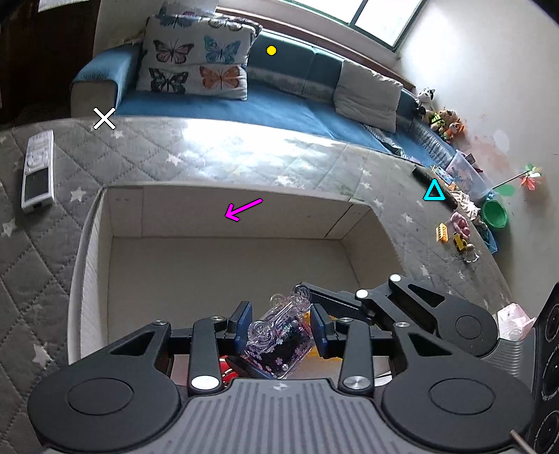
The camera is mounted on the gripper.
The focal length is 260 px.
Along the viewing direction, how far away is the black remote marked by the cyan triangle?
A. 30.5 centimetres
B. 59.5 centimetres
B

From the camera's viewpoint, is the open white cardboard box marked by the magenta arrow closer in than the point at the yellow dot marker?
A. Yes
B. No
A

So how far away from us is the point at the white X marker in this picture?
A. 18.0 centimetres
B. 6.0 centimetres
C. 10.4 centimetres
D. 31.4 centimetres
D

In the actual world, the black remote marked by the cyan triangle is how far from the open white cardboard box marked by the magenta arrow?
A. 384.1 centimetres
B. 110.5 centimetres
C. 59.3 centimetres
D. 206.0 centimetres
C

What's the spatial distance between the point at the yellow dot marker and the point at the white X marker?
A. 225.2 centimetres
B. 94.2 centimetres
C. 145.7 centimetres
C

